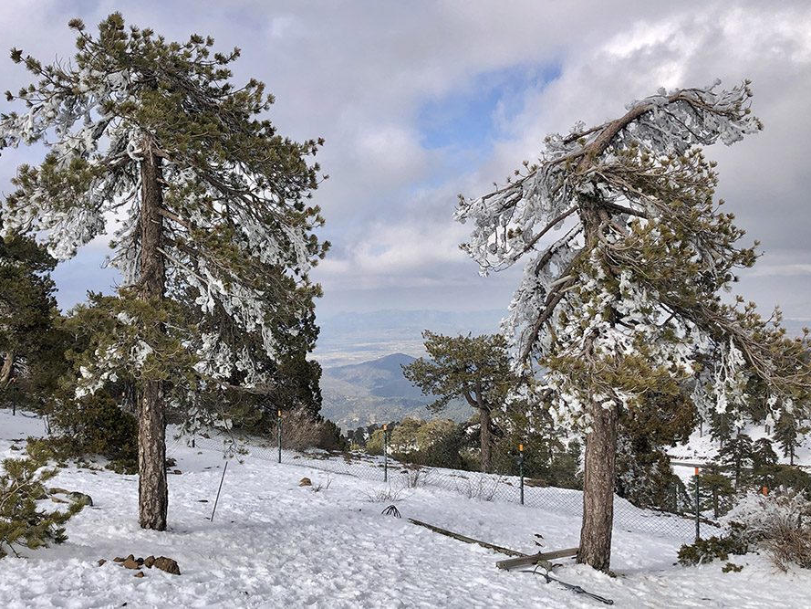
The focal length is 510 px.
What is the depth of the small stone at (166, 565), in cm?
616.4
